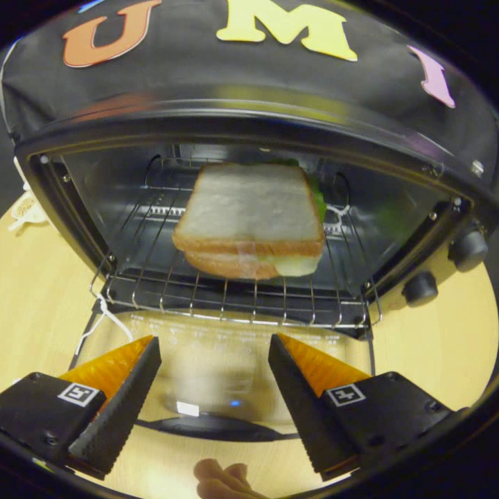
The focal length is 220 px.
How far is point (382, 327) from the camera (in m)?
0.184
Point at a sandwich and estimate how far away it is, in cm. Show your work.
Position in the image: (250, 218)
Endpoints: (179, 219), (322, 223)
Apparent size = √((322 - 179)² + (223 - 219)²) = 143 px
Physical size ≈ 9.7 cm
Distance from the camera = focal length · physical size / apparent size = 220 · 9.7 / 143 = 14.9 cm
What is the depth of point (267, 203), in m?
0.152
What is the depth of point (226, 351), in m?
0.181
